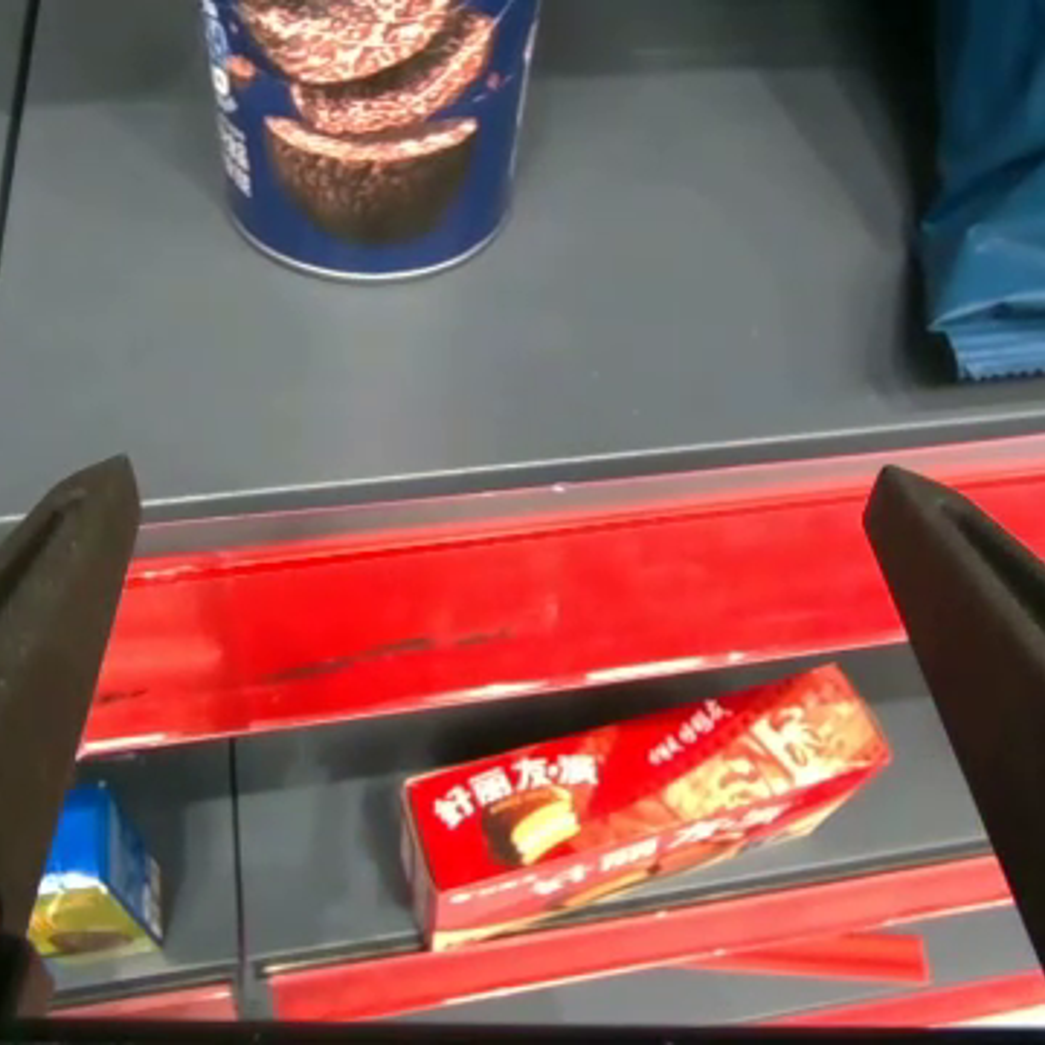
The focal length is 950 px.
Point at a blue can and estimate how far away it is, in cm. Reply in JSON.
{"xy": [367, 85], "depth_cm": 18.1}
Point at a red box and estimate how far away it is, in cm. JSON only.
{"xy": [611, 808], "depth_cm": 45.3}
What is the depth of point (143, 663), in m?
0.177
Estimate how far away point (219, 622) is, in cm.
17.6
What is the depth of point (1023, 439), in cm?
19.4
